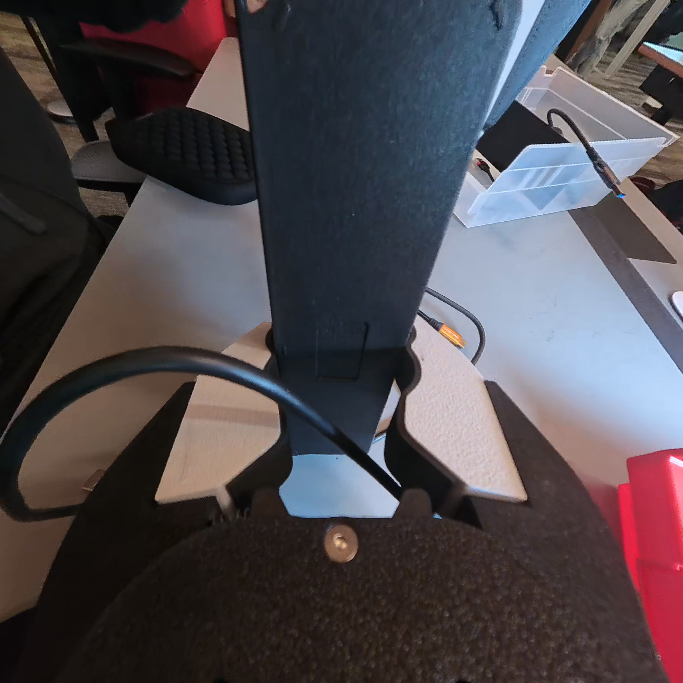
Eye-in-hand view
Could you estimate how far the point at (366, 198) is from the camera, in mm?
65 millimetres

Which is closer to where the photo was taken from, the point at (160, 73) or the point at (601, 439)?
The point at (601, 439)

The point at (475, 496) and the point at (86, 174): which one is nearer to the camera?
The point at (475, 496)

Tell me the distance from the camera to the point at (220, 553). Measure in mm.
48 millimetres

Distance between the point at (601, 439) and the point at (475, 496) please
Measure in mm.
261 millimetres

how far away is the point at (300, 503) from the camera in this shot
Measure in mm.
178 millimetres

